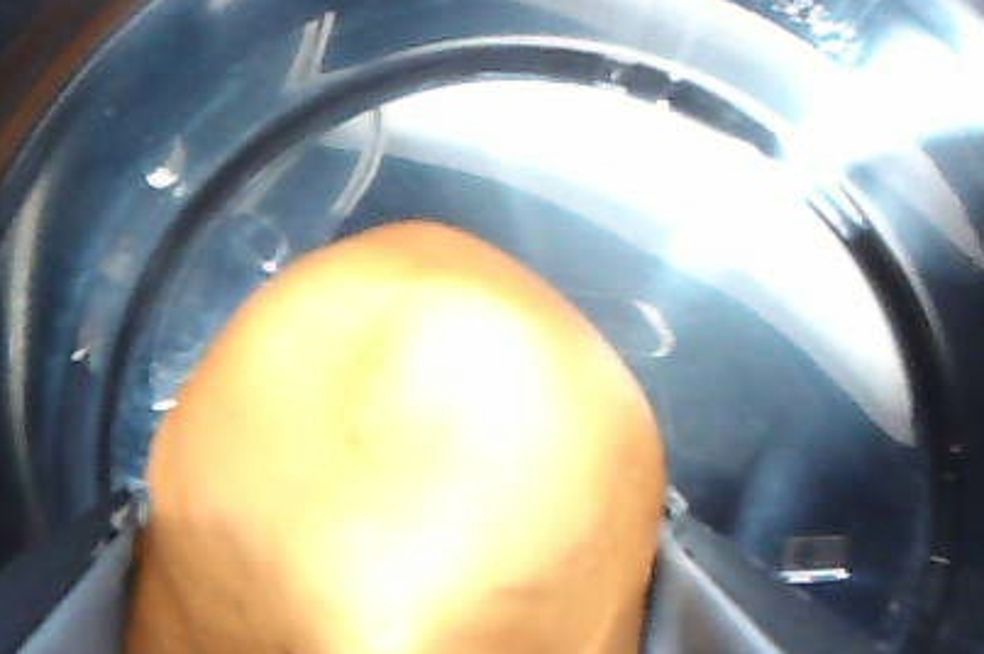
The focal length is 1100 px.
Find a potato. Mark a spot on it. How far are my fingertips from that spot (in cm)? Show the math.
Where the fingertips would meet: pixel (401, 516), depth ≈ 13.4 cm
Potato: pixel (396, 530), depth ≈ 9.6 cm
Forward = object depth - fingertip depth = 9.6 - 13.4 = -3.8 cm
Right of the fingertips ≈ 0.0 cm
Down from the fingertips ≈ -0.6 cm
Straight-line distance = √(forward² + right² + down²) = √((-3.8)² + 0.0² + (-0.6)²) = 3.8 cm
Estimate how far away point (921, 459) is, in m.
0.192
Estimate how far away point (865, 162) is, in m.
0.185
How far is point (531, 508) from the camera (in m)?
0.100
